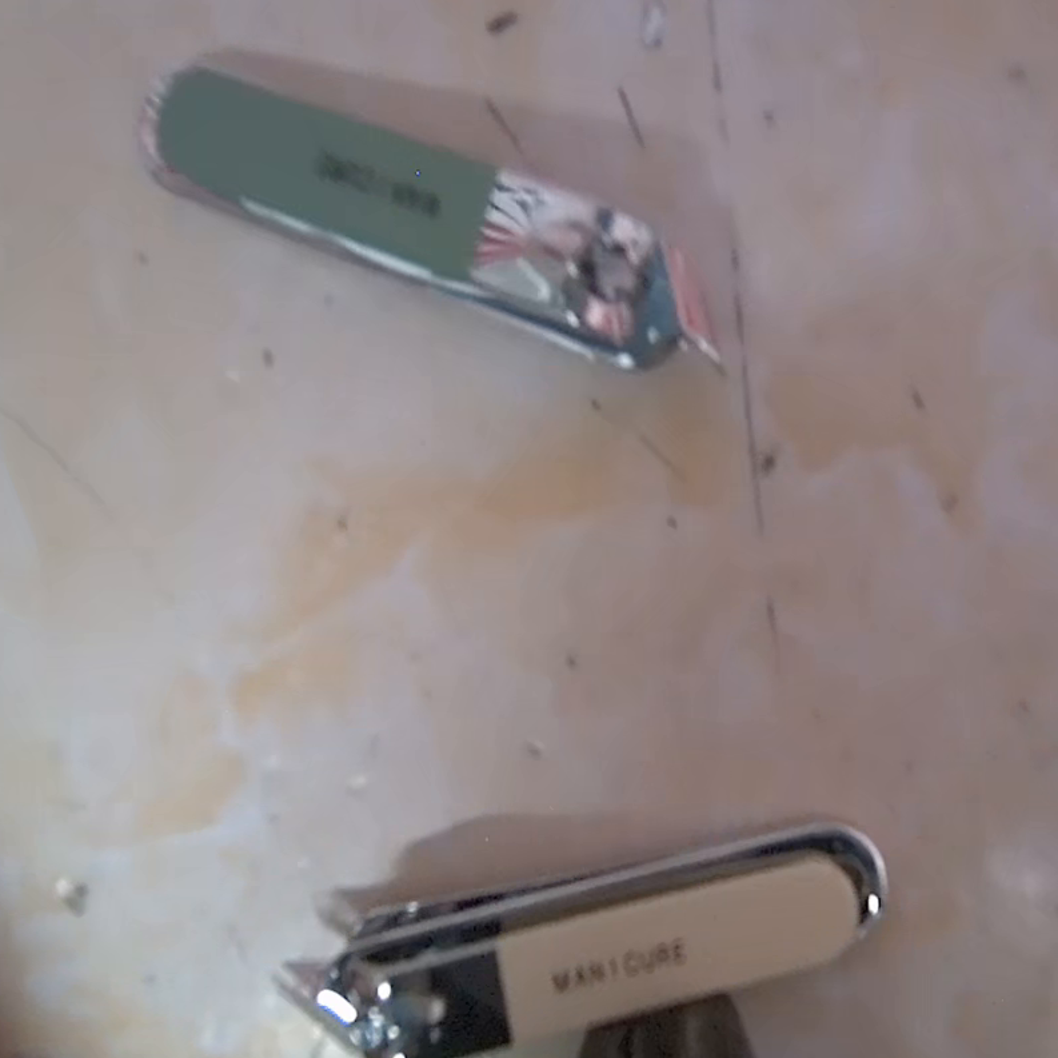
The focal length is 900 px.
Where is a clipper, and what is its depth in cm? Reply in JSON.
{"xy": [452, 975], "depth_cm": 9.6}
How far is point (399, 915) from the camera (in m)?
0.10
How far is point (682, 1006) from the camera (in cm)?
9.8
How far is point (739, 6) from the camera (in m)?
0.09
